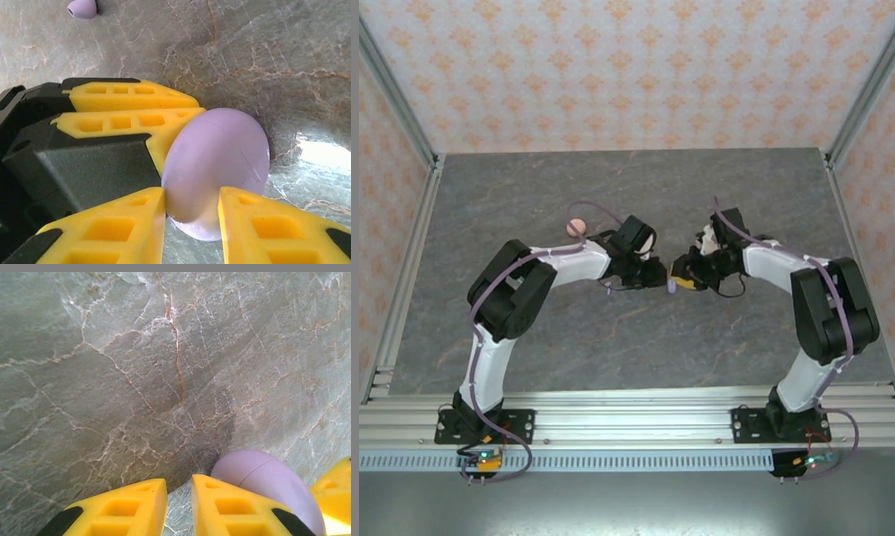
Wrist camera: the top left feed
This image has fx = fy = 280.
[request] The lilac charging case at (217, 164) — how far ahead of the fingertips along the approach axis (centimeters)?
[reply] 0.6 cm
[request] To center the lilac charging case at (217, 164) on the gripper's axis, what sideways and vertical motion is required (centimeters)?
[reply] 0.8 cm right, then 1.0 cm up
